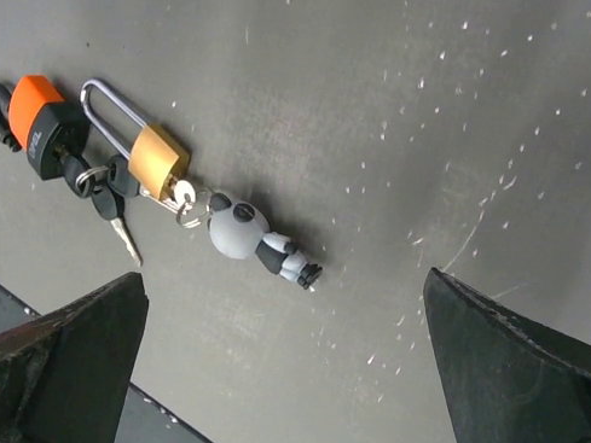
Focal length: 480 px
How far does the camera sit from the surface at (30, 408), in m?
0.083 meters.
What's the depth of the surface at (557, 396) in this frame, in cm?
7.6 centimeters.
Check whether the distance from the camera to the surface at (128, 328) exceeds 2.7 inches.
Yes.
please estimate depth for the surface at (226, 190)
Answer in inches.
9.1 inches.
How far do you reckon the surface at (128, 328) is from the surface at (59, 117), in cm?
16.4 centimeters.
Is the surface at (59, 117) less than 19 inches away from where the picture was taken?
Yes.
